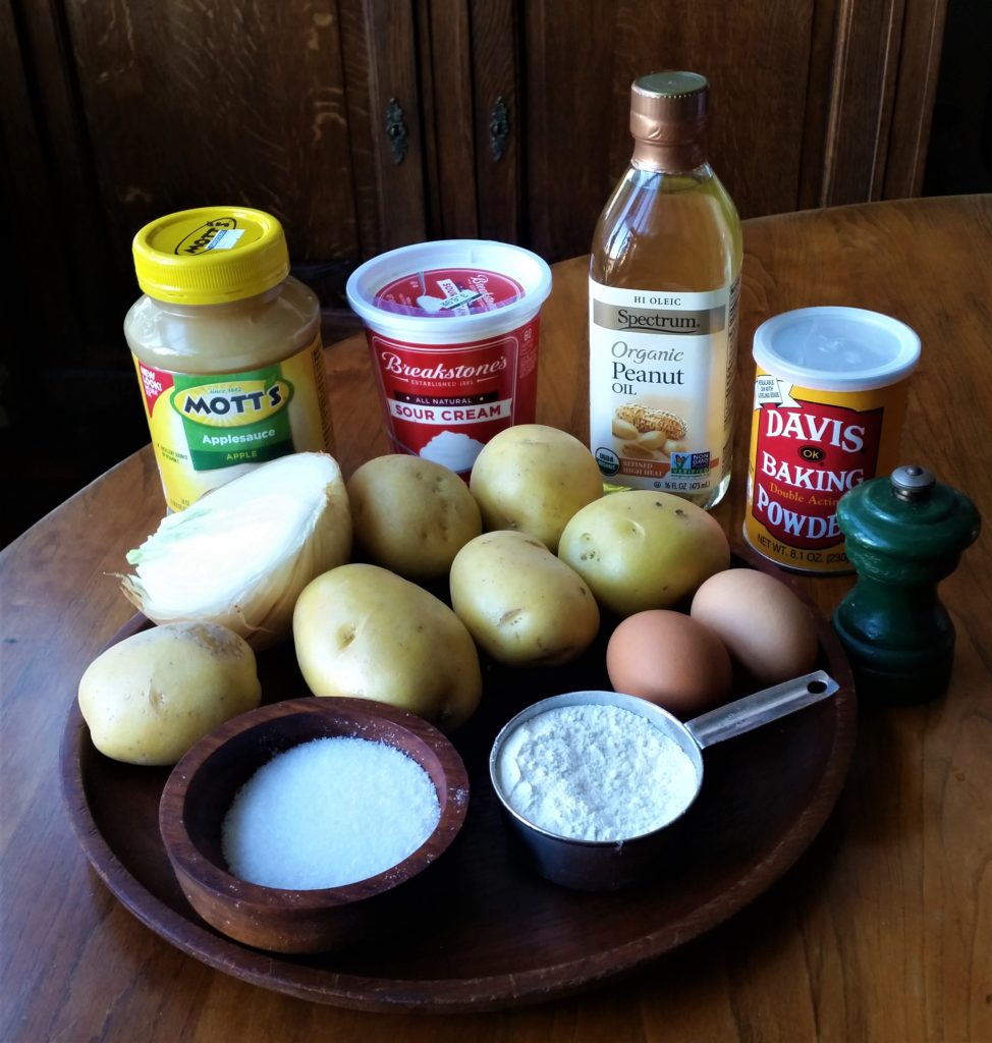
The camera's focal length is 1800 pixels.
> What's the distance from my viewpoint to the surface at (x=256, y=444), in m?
Approx. 0.920 m
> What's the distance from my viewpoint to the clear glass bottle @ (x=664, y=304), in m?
Approx. 0.906 m
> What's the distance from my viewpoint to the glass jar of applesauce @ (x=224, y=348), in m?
Approx. 0.896 m
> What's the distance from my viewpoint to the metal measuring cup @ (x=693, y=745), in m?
Approx. 0.751 m
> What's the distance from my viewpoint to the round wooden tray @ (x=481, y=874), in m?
Approx. 0.735 m
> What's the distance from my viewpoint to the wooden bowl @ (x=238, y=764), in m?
Approx. 0.752 m
